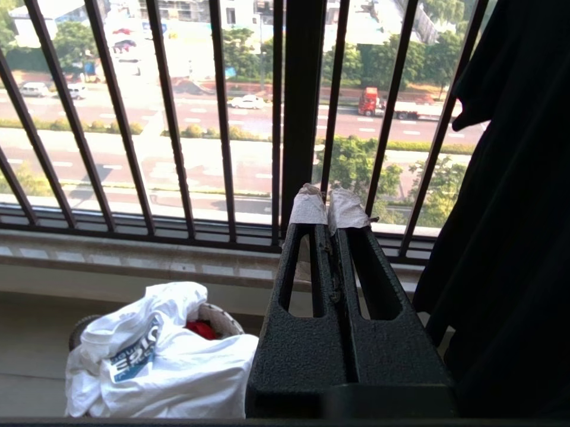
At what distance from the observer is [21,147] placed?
110.3 centimetres

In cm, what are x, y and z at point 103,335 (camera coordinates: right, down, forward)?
(-41.8, 28.2, 88.8)

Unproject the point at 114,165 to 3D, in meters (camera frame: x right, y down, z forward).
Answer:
(-0.485, -0.138, 1.104)

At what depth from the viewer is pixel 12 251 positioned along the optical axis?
124.7 centimetres

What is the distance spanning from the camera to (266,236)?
1218mm

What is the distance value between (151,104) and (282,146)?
341 mm

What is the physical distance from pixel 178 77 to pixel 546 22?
0.74 m

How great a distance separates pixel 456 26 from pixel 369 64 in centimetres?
18.1

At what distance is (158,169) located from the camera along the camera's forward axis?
109.9 centimetres

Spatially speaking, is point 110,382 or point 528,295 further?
point 110,382

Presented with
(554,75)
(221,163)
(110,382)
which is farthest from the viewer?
(221,163)

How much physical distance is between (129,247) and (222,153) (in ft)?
1.60

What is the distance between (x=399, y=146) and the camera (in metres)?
0.95

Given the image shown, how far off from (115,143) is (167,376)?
623mm

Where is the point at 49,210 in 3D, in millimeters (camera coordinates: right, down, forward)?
(-775, -9, 1278)

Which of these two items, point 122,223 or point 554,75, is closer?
point 554,75

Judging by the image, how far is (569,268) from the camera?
34.7cm

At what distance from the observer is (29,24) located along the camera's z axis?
848mm

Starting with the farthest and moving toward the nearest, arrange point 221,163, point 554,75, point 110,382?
point 221,163 → point 110,382 → point 554,75

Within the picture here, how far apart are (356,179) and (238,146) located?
1.080ft

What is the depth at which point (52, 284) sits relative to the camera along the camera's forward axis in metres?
1.36

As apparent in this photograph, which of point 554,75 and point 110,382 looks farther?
point 110,382

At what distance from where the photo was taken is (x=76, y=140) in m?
1.04
